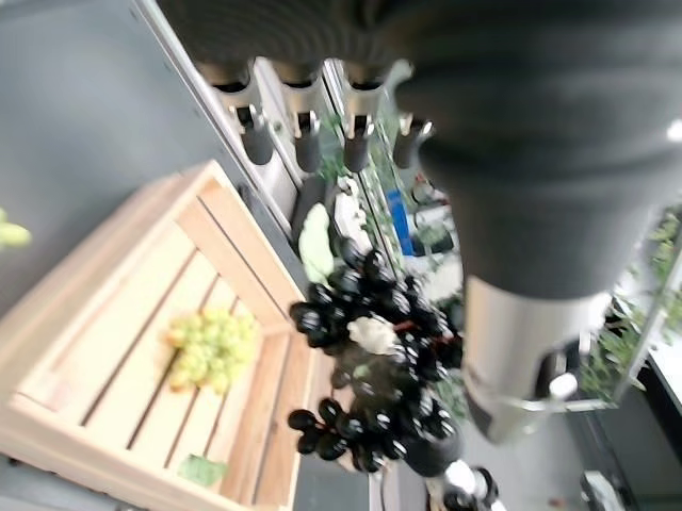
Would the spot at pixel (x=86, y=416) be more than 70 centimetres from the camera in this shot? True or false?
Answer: False
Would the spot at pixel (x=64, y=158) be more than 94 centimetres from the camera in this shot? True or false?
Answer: False
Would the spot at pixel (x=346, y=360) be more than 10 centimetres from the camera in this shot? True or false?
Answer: True
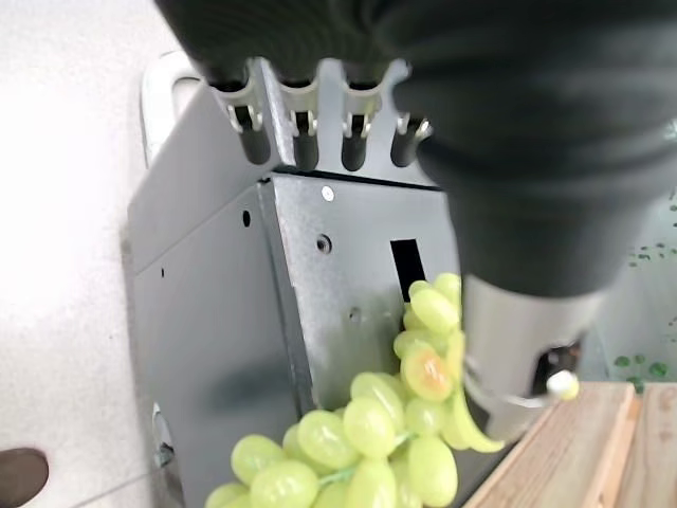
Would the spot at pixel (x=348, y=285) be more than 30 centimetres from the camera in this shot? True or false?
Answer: False
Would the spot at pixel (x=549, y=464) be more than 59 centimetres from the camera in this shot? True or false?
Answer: False
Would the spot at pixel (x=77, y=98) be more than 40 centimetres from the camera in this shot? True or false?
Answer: True
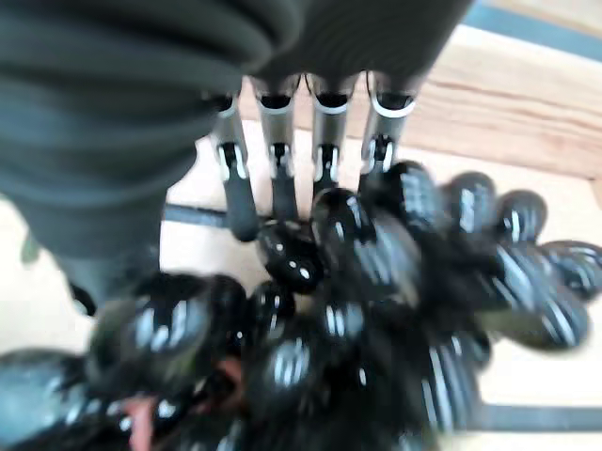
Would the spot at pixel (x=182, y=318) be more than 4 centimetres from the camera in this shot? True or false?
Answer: True
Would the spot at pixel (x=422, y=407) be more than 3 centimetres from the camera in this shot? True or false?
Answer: True
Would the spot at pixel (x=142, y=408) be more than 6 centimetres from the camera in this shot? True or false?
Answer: True
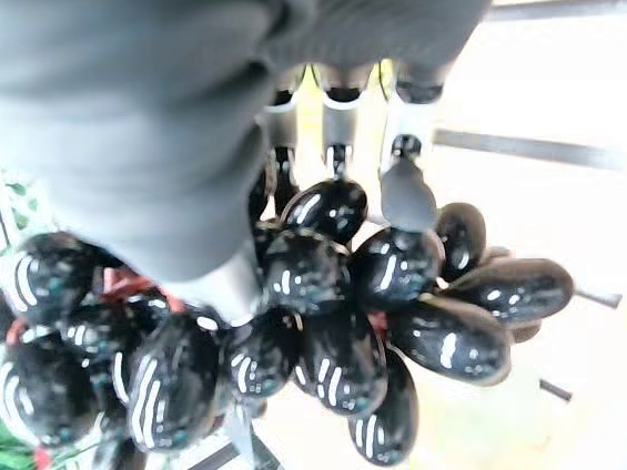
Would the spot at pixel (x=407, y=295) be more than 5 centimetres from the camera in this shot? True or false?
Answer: True
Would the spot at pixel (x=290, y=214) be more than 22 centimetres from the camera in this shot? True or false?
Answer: False
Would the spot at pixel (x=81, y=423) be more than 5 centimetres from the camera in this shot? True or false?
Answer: True
